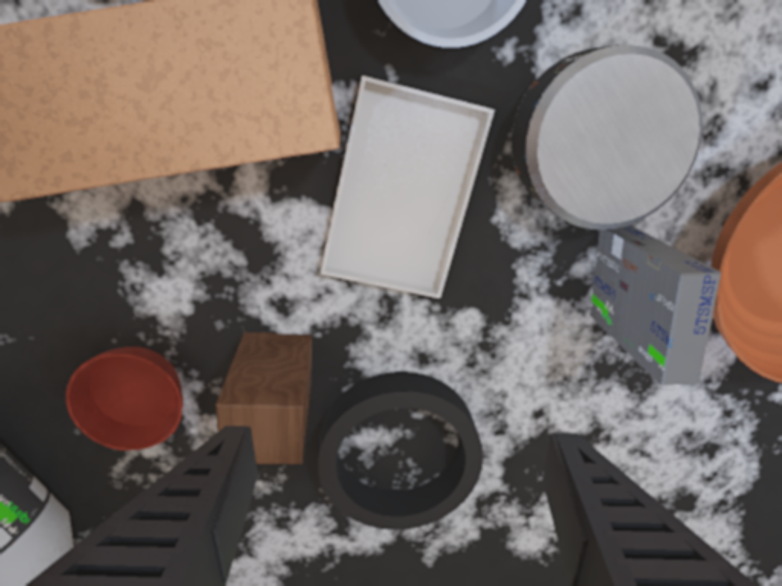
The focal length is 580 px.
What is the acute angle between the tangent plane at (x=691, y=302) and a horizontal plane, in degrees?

0 deg.

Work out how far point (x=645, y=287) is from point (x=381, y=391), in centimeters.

14.7 cm.

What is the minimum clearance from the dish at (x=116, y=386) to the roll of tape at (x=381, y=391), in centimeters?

7.9 cm.

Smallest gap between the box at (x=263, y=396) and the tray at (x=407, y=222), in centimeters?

4.0 cm.

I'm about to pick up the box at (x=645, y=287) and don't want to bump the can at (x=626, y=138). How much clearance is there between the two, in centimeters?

0.7 cm.

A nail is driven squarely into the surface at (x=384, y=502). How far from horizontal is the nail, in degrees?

0 deg.

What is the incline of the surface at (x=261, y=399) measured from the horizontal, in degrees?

88 deg.

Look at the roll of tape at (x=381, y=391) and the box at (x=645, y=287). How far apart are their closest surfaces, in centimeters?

9.0 cm.

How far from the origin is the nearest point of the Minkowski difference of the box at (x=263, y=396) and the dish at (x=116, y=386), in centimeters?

3.1 cm.

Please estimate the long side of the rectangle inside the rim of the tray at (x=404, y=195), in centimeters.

9.8 cm.

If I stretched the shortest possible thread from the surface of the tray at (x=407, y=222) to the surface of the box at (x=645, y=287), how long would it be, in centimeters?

7.9 cm.

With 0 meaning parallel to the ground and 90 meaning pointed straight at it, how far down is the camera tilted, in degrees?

69 deg.

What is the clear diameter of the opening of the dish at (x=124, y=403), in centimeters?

5.8 cm.

